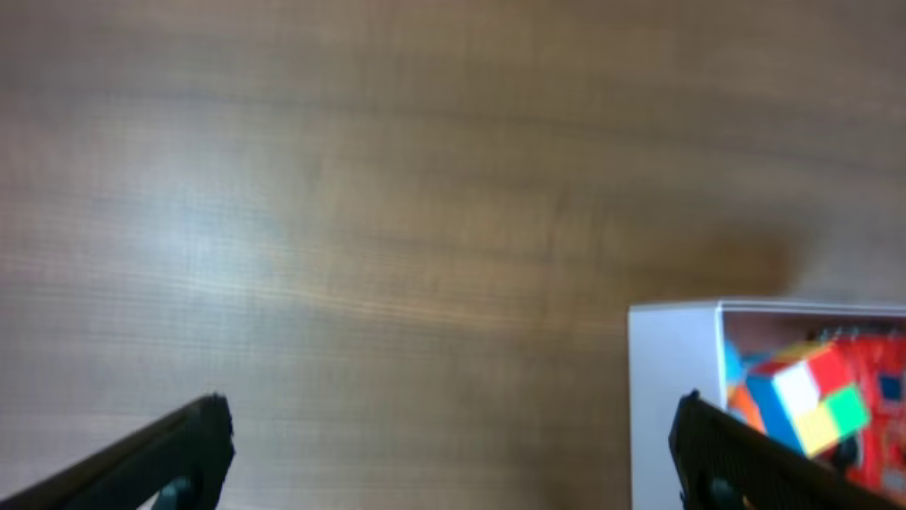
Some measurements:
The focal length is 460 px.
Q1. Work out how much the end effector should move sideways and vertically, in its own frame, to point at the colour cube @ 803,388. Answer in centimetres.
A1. right 20.6, down 11.5

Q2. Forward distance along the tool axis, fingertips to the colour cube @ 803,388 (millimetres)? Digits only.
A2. 135

